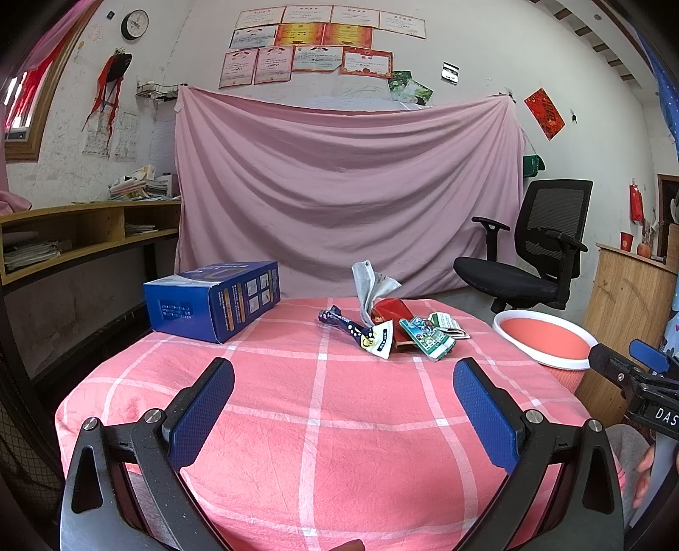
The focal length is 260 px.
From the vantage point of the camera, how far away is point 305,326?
1.197 feet

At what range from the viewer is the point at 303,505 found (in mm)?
114

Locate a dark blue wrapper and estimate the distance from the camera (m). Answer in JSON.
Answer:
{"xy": [354, 332], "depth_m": 0.312}

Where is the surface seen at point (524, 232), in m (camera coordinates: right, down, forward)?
(0.940, -0.276, 1.071)

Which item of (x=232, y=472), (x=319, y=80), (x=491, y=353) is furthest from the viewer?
(x=319, y=80)

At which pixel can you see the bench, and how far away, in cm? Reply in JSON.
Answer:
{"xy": [322, 428], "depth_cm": 17.9}

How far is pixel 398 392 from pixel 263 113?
4.253 feet

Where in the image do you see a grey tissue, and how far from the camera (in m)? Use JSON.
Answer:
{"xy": [369, 286], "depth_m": 0.405}

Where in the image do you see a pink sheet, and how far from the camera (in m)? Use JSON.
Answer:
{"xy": [343, 199], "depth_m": 1.148}

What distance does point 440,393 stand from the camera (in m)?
0.221

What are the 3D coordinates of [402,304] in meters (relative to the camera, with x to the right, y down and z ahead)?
(0.082, 0.024, 0.340)

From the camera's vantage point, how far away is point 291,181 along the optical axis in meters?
1.114

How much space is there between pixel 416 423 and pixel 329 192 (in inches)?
43.47

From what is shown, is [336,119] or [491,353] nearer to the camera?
[491,353]

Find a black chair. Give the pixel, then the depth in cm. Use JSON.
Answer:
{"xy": [534, 258], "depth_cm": 102.5}

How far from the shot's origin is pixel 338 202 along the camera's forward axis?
3.767 feet

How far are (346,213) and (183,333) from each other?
38.82 inches

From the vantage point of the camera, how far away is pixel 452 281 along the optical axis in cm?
127.7

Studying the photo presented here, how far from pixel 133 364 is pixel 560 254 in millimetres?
1387

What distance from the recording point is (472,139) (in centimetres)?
110.6

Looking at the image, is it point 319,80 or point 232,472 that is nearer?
point 232,472

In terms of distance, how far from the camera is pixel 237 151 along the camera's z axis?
104.8 centimetres

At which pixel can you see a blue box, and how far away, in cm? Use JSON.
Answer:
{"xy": [214, 299], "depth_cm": 28.2}
